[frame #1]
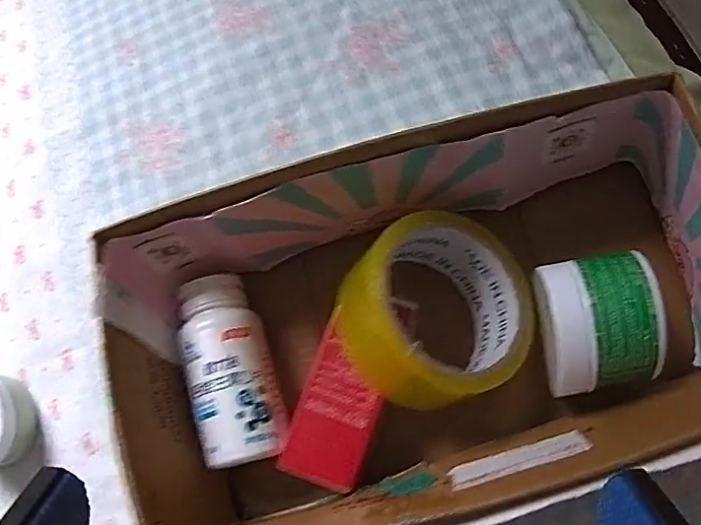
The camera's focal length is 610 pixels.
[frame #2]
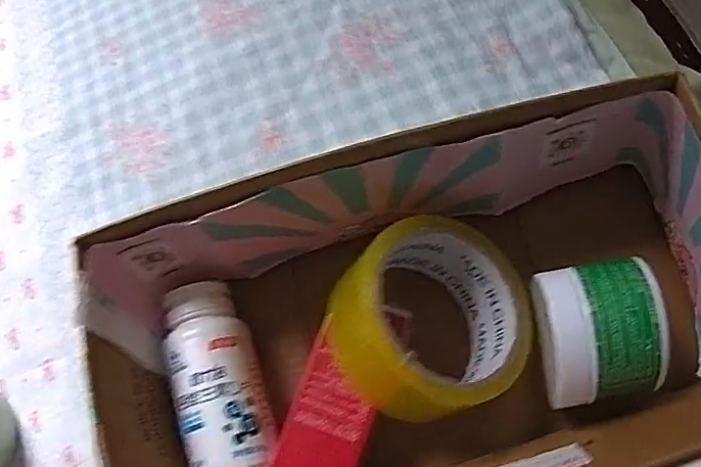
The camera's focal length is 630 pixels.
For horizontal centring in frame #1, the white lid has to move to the left.
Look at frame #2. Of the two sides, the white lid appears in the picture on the right.
